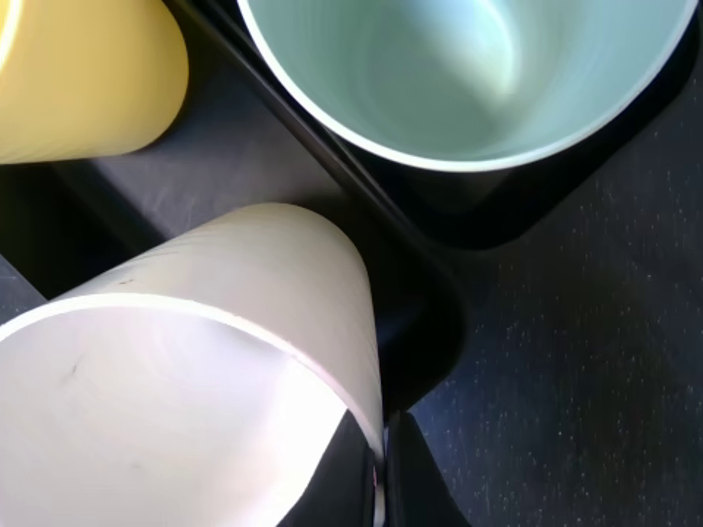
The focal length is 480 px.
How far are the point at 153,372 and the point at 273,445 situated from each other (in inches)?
1.43

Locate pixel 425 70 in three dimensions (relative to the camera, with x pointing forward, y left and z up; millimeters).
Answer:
(153, -24, 62)

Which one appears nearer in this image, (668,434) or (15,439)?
(15,439)

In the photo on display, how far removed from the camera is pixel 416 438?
0.261ft

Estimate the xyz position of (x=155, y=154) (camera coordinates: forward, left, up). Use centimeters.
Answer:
(16.8, 6.7, 3.7)

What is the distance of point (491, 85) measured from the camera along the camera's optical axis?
0.151 metres

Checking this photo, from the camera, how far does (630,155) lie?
15.1 cm

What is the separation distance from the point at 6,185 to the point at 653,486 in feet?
0.823

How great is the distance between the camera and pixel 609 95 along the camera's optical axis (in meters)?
0.092

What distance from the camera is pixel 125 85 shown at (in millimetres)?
123

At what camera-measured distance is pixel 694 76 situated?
0.145 meters

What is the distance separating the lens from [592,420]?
0.553 ft

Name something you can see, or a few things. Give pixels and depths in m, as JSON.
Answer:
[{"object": "green cup", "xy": [467, 73], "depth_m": 0.151}, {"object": "white cup", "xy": [176, 382], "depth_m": 0.128}]

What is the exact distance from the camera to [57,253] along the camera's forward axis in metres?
0.160

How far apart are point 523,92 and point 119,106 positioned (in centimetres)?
11.5

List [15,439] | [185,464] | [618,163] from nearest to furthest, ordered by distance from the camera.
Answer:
[15,439] → [185,464] → [618,163]

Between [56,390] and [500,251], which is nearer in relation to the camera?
[56,390]
